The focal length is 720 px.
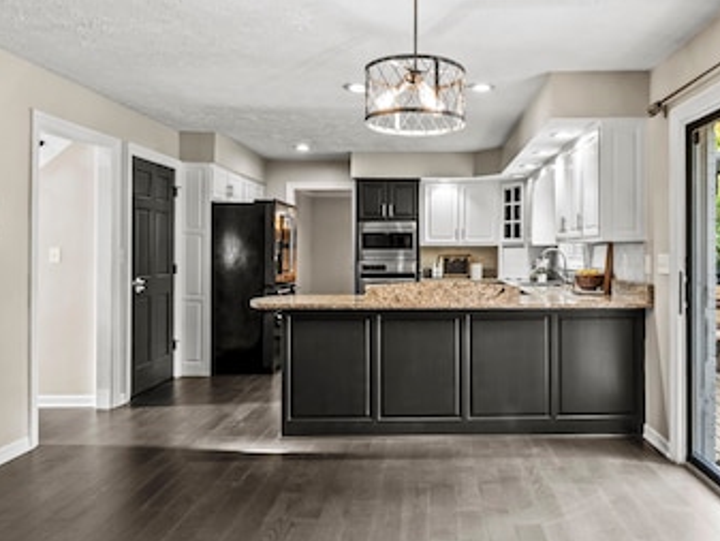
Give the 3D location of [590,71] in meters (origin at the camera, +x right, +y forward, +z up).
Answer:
(1.56, 4.66, 1.34)

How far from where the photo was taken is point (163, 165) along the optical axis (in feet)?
22.6

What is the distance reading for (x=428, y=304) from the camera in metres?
4.83

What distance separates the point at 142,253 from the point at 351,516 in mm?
3741

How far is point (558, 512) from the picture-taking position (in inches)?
133

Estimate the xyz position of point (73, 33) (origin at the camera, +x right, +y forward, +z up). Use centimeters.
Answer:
(-158, 420, 133)

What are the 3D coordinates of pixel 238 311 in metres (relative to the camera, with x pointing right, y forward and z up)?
(-1.23, 7.56, -0.42)

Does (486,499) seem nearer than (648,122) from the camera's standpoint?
Yes

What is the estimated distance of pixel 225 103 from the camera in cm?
603

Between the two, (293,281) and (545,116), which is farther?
(293,281)

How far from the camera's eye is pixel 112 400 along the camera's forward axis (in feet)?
20.0

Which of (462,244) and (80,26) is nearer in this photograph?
(80,26)

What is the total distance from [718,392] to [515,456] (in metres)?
1.46

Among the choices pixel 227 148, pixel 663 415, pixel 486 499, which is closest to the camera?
pixel 486 499

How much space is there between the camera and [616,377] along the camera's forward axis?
477 cm

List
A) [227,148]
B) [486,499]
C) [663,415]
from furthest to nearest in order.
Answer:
1. [227,148]
2. [663,415]
3. [486,499]

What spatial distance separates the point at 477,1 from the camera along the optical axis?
3459 millimetres

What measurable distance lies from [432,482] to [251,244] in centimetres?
423

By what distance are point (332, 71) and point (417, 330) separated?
1.86 meters

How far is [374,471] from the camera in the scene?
4.14 metres

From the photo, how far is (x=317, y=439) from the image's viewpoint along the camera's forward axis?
4912 millimetres

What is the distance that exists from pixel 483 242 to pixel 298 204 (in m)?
3.30

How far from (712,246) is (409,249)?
483cm
